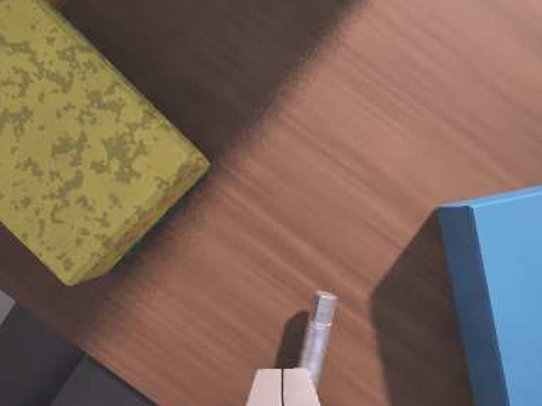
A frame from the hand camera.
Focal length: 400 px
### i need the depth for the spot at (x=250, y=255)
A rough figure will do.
0.15 metres

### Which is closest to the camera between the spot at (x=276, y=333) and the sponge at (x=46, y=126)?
the sponge at (x=46, y=126)

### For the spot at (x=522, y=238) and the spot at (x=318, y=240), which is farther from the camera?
the spot at (x=318, y=240)

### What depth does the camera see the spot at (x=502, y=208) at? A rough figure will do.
0.12 metres

